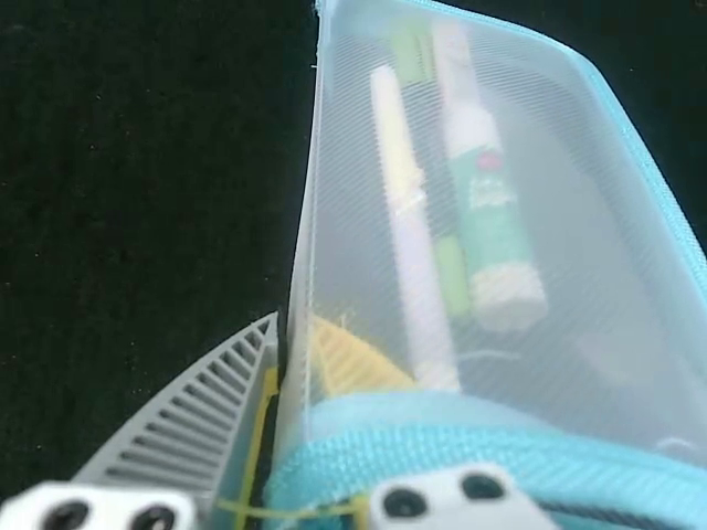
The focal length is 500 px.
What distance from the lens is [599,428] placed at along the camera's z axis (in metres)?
0.170

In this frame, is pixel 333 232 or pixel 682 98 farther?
pixel 682 98

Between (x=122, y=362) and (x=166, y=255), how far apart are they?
0.143 ft

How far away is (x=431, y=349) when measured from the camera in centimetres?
17.1

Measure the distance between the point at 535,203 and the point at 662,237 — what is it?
0.054 meters

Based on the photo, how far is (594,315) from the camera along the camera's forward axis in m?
0.188

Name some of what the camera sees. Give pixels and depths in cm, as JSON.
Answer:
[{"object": "white pen", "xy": [404, 242], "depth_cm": 18.6}, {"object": "green-and-white tube", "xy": [487, 211], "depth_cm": 19.9}]

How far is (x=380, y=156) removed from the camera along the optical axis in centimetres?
20.0

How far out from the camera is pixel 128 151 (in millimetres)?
209

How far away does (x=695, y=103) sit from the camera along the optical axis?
27.9 cm

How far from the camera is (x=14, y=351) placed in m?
0.184

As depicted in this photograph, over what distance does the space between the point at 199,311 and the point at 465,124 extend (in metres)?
0.140

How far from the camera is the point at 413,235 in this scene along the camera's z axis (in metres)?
0.188

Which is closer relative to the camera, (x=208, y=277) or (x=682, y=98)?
(x=208, y=277)

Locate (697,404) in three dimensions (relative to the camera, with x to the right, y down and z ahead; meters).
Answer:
(0.121, 0.048, 0.176)

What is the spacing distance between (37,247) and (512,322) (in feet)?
0.601

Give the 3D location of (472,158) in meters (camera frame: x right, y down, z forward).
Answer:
(0.051, -0.047, 0.213)
